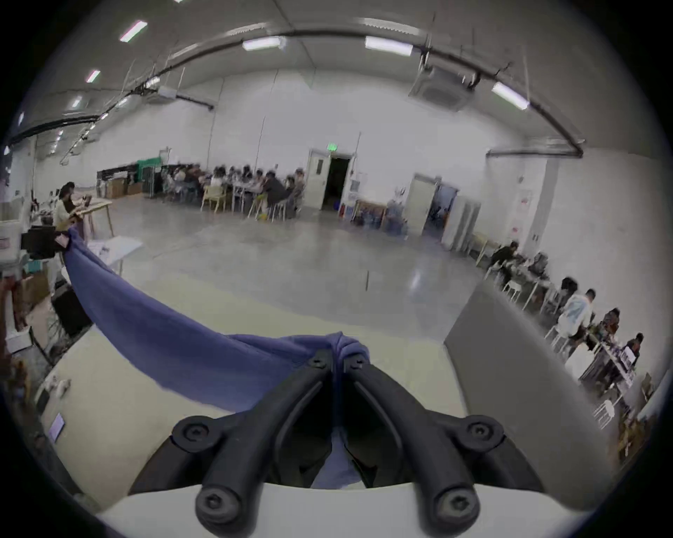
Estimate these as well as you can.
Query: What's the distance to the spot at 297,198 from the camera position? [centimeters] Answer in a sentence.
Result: The estimated depth of the spot at 297,198 from the camera is 503.5 cm.
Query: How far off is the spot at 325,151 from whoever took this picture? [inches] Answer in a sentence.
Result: The camera sees the spot at 325,151 at a depth of 232.9 in.
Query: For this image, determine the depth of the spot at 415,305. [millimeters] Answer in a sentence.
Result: Relative to the camera, the spot at 415,305 sits at a depth of 2490 mm.
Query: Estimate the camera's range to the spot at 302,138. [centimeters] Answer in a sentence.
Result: Measured from the camera, the spot at 302,138 is 578.3 cm away.
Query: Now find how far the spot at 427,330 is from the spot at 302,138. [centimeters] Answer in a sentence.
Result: Measured point to point, the spot at 302,138 and the spot at 427,330 are 672.3 cm apart.
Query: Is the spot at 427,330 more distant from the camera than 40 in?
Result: yes
